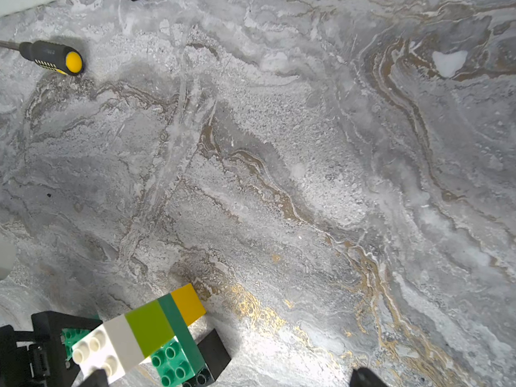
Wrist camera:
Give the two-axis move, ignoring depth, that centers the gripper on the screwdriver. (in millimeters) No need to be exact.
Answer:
Left 186 mm and up 106 mm
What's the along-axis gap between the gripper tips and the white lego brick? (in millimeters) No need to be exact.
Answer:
Approx. 57 mm
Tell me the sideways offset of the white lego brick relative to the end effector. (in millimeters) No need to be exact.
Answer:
Left 77 mm
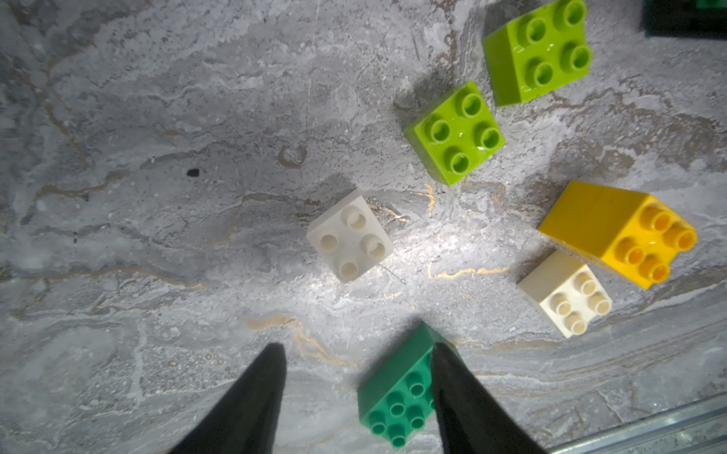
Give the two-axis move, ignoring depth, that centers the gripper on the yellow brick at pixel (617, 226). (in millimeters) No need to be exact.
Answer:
Right 115 mm and up 34 mm
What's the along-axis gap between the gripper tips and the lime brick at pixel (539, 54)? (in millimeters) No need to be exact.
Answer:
Approx. 63 mm
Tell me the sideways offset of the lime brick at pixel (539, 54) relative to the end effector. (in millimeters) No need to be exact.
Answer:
Right 76 mm
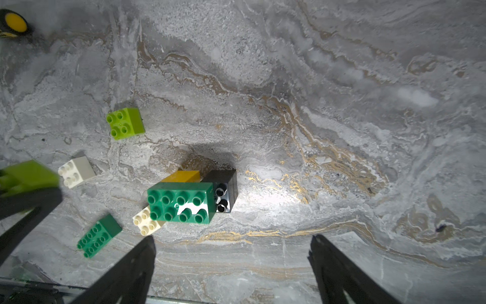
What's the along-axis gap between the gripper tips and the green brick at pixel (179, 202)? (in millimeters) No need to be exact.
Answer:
Approx. 59 mm
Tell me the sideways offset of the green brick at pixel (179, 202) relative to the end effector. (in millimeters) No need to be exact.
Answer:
Left 54 mm
